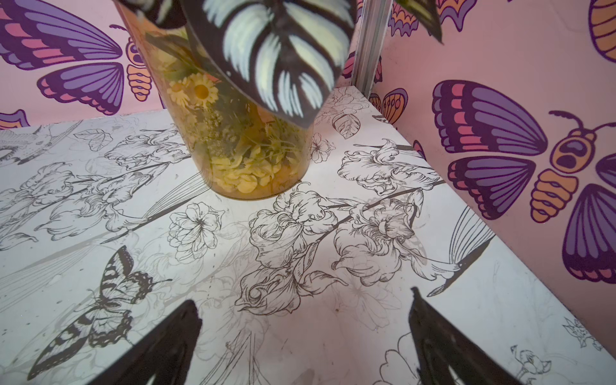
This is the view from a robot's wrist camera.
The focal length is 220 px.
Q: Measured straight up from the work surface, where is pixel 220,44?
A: It's 6.6 in up.
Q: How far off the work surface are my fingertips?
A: I'd estimate 3.4 in.
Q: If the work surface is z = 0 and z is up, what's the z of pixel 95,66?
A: It's 2.3 in up.
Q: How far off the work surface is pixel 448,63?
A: Its height is 3.4 in.
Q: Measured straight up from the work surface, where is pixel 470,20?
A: It's 5.2 in up.
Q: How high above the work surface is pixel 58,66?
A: It's 2.5 in up.
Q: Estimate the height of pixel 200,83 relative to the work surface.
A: It's 4.7 in up.
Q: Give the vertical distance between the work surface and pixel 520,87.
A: Its height is 3.8 in.
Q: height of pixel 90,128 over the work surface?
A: Its height is 0.0 in.
